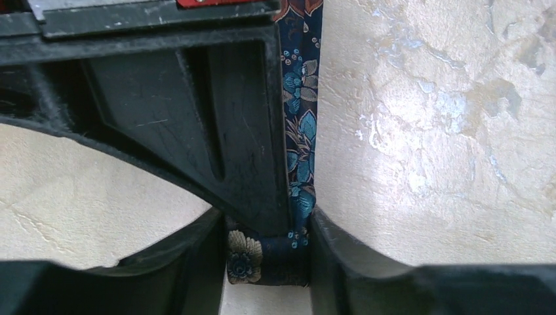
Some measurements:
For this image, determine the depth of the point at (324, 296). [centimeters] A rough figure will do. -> ~9 cm
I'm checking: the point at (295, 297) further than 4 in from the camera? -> yes
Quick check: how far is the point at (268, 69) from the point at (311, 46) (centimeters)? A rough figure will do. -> ~9 cm
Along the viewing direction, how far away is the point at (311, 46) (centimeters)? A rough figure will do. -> ~15 cm
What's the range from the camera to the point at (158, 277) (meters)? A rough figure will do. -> ~0.06 m
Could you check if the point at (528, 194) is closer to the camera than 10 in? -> yes
